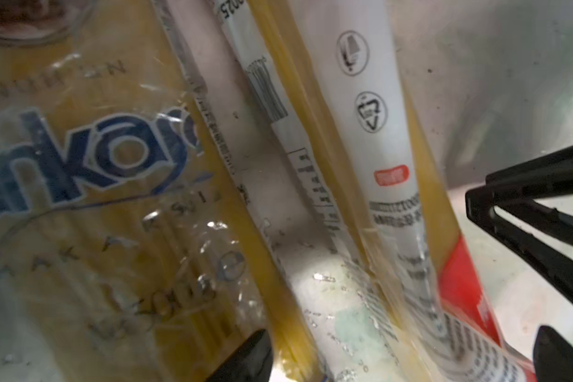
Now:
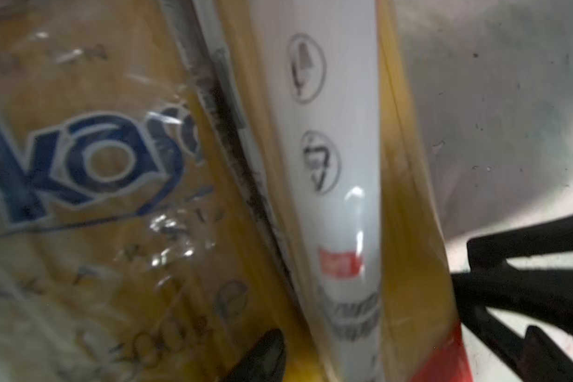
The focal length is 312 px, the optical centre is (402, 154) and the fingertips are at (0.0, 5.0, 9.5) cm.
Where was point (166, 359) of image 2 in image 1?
[178, 312]
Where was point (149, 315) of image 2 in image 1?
[164, 277]
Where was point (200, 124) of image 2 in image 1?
[198, 123]
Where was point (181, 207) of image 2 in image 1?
[186, 189]
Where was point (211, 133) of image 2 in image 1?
[207, 131]
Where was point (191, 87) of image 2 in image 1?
[190, 93]
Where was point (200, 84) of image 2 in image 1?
[197, 91]
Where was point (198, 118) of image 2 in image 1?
[197, 118]
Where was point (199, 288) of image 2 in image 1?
[203, 256]
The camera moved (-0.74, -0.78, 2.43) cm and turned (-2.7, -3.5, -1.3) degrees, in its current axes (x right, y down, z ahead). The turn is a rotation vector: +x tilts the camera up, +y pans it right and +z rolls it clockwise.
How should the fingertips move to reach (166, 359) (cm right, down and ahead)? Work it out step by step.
Match in image 1: (178, 312)
Lens distortion: small
Corrected for the turn = (178, 312) rotated by (2.7, 3.5, 1.3) degrees = (207, 284)
Disparity in y = 284 - 359 = -75 px
Pixels from centre = 284 - 154 = 130 px
Depth = (focal length * move down - pixels from centre * move ahead) / disparity = (312 * (-0.78) - 130 * 2.43) / (-75) = (-243.36 - 315.9) / (-75) = -559.26 / (-75) = 7.5 cm
Right of the camera: about -5.6 cm
Down from the camera: about 4.6 cm
Offset = (right, down, depth) - fingertips = (-5.6, 4.6, 7.5) - (0.0, 5.0, 9.5) = (-5.6, -0.4, -2.0) cm
Between the fingers? no
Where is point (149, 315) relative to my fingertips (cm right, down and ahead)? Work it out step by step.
Match in image 1: (164, 277)
Lens distortion: small
Corrected for the turn = (164, 277) rotated by (2.7, 3.5, 1.3) degrees = (194, 251)
Disparity in y = 251 - 315 = -64 px
Pixels from centre = 251 - 154 = 97 px
Depth = (focal length * move down - pixels from centre * move ahead) / disparity = (312 * (-0.78) - 97 * 2.43) / (-64) = (-243.36 - 235.71) / (-64) = -479.07 / (-64) = 7.5 cm
Right of the camera: about -6.1 cm
Down from the camera: about 3.6 cm
Offset = (right, down, depth) - fingertips = (-6.1, 3.6, 7.5) - (0.0, 5.0, 9.5) = (-6.1, -1.4, -2.0) cm
Between the fingers? no
